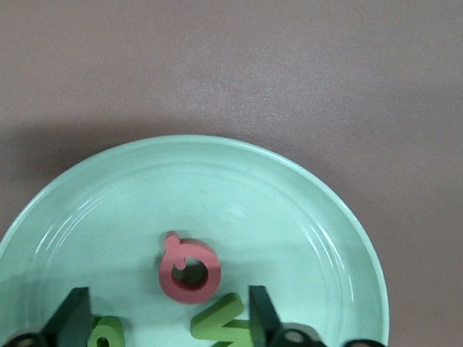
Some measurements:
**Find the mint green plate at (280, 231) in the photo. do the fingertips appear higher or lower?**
The fingertips are lower in the photo.

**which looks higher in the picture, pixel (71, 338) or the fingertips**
The fingertips are higher in the picture.

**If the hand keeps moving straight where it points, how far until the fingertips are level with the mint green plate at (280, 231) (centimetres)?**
Around 2.1 centimetres forward.

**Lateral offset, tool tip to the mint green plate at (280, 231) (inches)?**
It comes to 2.3 inches to the right.

